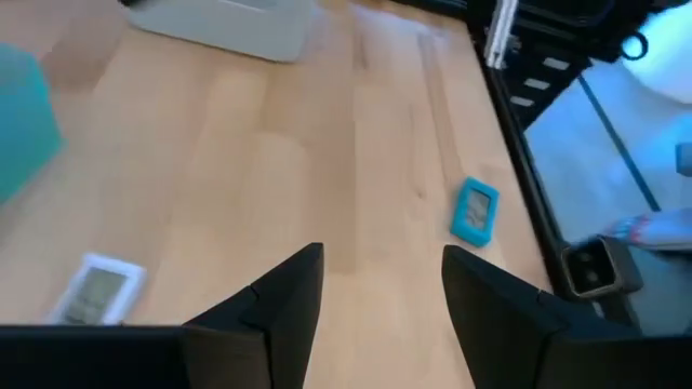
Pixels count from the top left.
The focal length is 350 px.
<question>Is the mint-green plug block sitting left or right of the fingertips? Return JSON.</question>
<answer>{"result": "left"}</answer>
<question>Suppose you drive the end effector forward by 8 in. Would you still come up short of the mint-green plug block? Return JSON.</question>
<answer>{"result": false}</answer>
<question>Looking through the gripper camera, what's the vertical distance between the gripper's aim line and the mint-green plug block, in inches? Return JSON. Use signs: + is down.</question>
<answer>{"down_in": -0.6}</answer>
